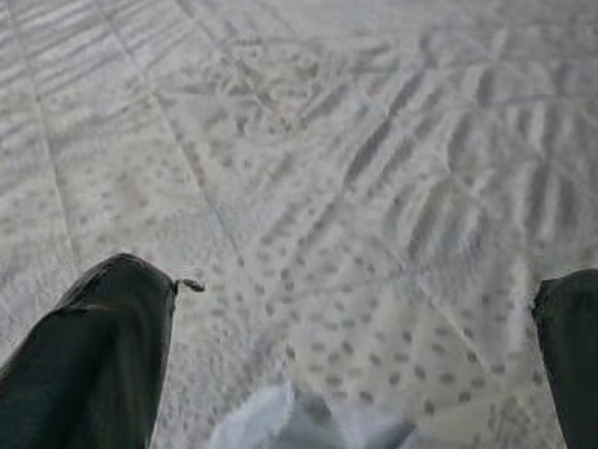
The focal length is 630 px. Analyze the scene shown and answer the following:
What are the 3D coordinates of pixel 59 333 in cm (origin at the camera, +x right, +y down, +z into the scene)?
(-2.7, 1.2, 7.1)

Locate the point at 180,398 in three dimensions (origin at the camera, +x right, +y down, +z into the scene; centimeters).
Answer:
(-6.0, 8.8, 31.1)

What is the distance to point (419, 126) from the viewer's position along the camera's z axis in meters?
0.56

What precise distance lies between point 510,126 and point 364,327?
30.6 cm

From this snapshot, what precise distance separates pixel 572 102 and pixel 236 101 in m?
0.33

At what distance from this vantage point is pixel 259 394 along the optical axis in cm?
30.0

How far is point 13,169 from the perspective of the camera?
0.47 metres

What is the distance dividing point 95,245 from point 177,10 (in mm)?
444

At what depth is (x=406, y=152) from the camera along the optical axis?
52.3 cm

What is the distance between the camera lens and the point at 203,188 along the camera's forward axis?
0.46 m

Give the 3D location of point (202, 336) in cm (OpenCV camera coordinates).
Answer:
(-5.4, 6.3, 34.6)

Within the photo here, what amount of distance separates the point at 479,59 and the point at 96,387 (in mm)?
695

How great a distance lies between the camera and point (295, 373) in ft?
1.08

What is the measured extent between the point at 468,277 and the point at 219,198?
18.1cm

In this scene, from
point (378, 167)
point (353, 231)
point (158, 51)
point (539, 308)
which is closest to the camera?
point (539, 308)

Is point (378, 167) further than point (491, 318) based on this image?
Yes

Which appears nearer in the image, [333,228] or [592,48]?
[333,228]

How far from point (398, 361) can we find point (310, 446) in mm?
103

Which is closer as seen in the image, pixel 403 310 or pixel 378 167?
pixel 403 310

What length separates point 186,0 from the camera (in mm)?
785

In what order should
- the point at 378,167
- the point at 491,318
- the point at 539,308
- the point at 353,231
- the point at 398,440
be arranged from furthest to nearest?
the point at 378,167 → the point at 353,231 → the point at 491,318 → the point at 398,440 → the point at 539,308

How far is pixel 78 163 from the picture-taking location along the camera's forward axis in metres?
0.48

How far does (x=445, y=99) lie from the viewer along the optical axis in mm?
609
